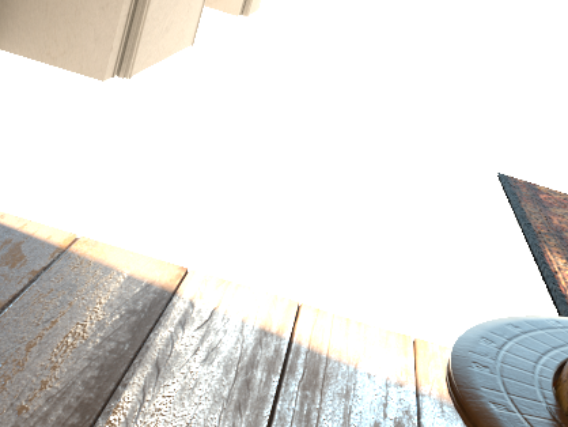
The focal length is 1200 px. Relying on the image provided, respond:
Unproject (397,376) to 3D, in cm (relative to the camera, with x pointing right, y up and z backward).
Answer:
(45, -64, -474)

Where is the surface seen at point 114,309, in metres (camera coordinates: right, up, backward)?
(-0.64, -0.36, -4.55)

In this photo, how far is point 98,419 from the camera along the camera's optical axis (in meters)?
3.62

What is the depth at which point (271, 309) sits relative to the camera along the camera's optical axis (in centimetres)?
507

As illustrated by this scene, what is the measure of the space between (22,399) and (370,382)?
1480 millimetres

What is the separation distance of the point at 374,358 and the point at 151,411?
1340 millimetres

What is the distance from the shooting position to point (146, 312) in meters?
4.62

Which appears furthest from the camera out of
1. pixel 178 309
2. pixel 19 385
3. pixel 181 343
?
pixel 178 309

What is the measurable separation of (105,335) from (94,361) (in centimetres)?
25

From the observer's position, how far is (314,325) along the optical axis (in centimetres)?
504

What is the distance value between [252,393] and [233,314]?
2.50 feet

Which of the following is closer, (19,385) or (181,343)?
(19,385)

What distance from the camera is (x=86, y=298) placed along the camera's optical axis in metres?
4.58

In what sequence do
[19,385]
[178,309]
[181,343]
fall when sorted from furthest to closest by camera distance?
[178,309] → [181,343] → [19,385]

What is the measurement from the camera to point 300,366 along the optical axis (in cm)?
454

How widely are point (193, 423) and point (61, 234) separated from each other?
1.70 metres

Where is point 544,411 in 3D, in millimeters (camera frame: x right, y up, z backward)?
(400, -304, -1828)

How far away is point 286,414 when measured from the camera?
406cm

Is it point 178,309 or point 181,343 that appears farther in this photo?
point 178,309

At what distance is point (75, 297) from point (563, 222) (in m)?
5.15

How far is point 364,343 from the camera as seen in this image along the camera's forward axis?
5.01 m

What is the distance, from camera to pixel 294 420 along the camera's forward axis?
4.03 metres

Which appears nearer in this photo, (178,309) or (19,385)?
(19,385)
